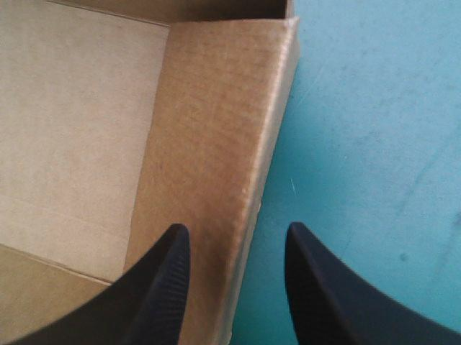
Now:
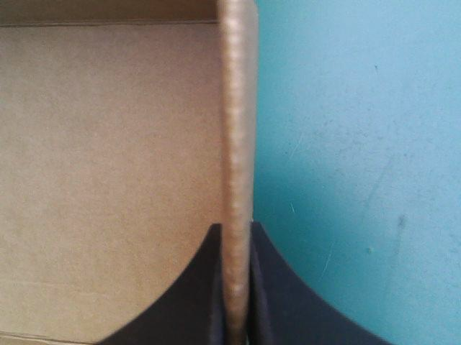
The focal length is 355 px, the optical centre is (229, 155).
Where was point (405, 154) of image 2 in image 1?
out of view
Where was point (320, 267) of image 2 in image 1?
hidden
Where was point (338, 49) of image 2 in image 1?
out of view
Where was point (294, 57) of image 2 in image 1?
out of view
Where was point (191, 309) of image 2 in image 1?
on the gripper
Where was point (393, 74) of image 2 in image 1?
out of view
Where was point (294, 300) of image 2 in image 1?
on the gripper
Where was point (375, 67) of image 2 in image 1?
out of view
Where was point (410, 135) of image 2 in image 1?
out of view
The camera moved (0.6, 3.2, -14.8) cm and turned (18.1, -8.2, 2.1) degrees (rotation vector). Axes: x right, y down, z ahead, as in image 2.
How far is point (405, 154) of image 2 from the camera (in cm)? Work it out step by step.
Match in image 1: out of view, so can't triangulate
Depth ≈ 32.5 cm
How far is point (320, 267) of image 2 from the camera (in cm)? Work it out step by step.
Match in image 1: hidden, so can't triangulate
Depth ≈ 33.1 cm
